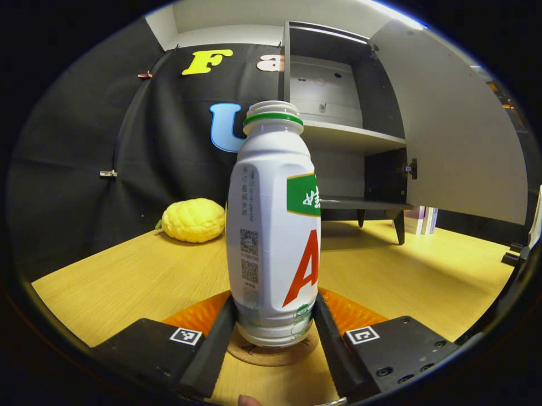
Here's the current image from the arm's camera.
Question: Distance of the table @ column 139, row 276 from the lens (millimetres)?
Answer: 229

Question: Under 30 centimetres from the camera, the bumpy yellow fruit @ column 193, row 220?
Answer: No

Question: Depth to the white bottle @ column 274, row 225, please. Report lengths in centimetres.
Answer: 8.9

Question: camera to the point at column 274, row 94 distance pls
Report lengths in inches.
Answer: 31.7

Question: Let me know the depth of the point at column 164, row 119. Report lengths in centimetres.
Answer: 71.3

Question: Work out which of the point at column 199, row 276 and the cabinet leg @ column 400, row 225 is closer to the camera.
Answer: point at column 199, row 276

